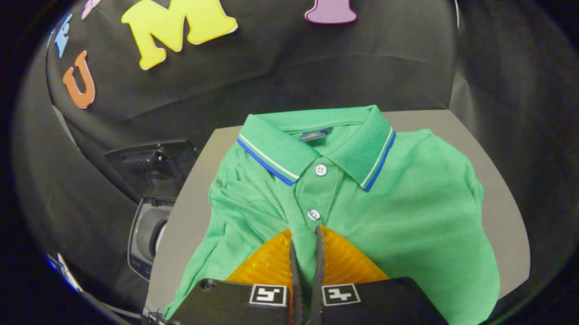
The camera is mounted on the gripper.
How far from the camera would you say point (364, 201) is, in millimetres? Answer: 148 mm
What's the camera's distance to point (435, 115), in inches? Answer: 9.0 in
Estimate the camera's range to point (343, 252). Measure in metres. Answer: 0.106 m
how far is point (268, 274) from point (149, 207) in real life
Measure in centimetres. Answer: 62.7 cm
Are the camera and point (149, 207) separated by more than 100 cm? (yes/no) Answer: no
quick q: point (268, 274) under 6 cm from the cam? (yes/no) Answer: no
